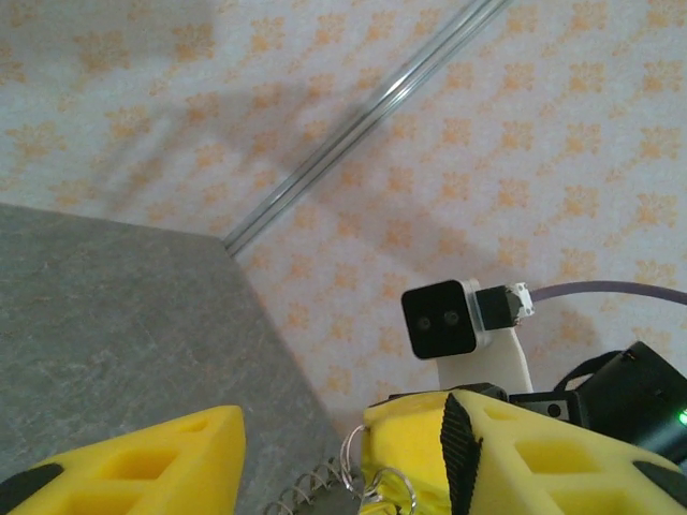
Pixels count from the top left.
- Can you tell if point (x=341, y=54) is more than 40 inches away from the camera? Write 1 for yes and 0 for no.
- 0
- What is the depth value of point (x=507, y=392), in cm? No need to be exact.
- About 22 centimetres.
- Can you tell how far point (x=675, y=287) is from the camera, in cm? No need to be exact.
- Looks like 57 centimetres.
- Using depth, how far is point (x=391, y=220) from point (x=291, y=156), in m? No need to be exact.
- About 0.21 metres.
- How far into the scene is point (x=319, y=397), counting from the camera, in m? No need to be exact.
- Maybe 0.78 metres.
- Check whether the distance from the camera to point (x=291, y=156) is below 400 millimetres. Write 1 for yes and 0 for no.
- 0
